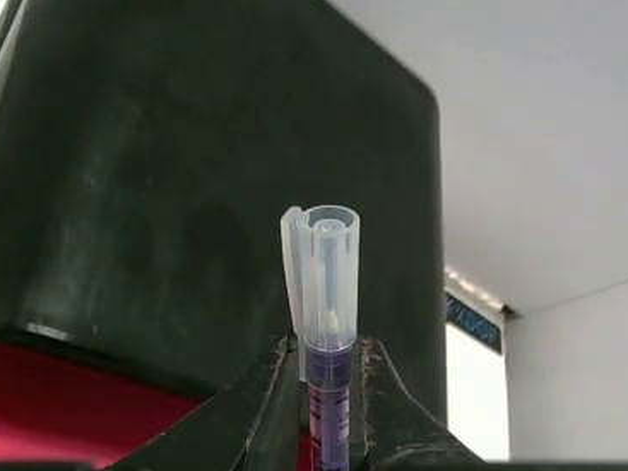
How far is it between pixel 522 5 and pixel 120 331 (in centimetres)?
35.2

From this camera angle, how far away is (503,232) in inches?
24.00

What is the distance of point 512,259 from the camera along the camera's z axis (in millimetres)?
644

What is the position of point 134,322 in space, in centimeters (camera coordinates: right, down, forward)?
(-4.6, 2.3, 17.5)

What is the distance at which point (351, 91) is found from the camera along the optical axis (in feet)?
0.94

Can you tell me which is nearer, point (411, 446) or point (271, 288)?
point (411, 446)

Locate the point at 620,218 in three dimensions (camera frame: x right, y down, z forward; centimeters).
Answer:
(26.8, -1.5, 57.3)

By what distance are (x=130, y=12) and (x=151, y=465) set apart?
17.7 cm

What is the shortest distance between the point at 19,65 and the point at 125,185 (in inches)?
1.97

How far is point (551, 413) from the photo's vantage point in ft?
2.10

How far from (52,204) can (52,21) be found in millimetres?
67

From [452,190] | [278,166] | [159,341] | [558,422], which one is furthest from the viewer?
[558,422]

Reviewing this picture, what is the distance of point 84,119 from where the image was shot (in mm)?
193

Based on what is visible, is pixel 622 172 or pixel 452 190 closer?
pixel 622 172

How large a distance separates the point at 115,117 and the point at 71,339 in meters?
0.07

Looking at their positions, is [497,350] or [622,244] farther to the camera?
[497,350]

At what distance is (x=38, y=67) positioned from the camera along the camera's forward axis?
20.0 centimetres

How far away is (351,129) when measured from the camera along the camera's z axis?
0.28 m

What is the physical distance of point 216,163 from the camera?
0.712 ft

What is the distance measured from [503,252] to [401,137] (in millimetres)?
368

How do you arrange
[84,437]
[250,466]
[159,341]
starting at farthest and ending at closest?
[84,437], [159,341], [250,466]

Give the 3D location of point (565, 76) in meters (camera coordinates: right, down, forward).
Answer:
(0.174, -0.110, 0.462)

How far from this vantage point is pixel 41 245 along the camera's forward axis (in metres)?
0.17
